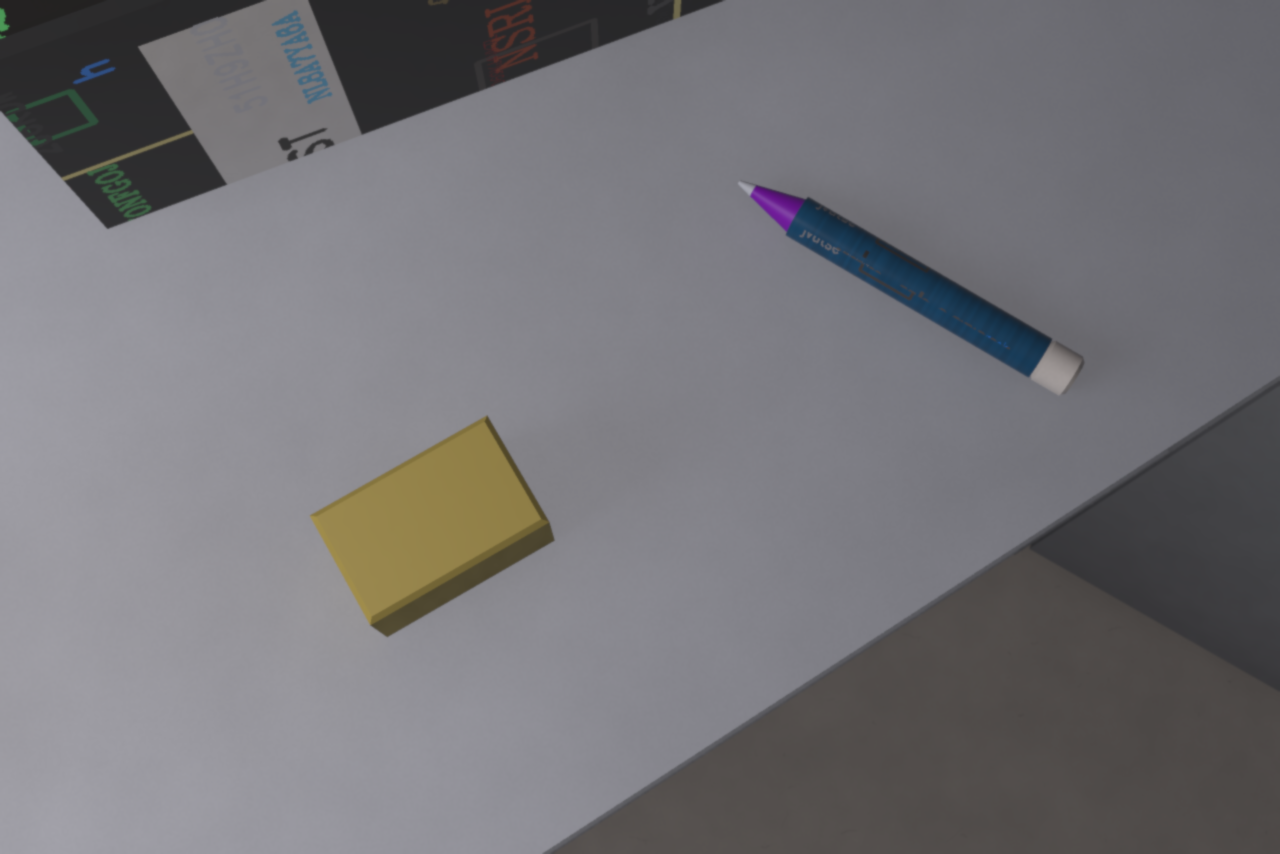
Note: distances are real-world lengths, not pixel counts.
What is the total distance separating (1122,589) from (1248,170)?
1.765 ft

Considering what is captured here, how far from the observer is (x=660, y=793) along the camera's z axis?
932 mm

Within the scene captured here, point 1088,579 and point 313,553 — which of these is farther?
point 1088,579

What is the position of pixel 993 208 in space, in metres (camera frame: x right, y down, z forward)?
(0.087, -0.054, 0.422)

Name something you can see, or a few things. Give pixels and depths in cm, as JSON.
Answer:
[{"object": "pen", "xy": [921, 288], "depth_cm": 40.7}]

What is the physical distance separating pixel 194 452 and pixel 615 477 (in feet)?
0.328

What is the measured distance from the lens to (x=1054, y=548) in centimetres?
93.0

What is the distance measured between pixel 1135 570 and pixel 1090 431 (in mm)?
500

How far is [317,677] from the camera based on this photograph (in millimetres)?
397

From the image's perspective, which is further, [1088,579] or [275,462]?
[1088,579]

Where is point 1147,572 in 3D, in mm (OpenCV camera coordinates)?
(258, 74, 875)

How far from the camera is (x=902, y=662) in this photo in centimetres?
94.8

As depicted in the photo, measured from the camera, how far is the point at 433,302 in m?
0.417

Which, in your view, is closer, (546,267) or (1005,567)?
(546,267)

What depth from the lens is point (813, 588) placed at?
0.402 meters

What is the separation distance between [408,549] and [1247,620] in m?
0.600

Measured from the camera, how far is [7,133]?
42.5 centimetres

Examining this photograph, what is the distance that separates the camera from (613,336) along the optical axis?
0.415 m
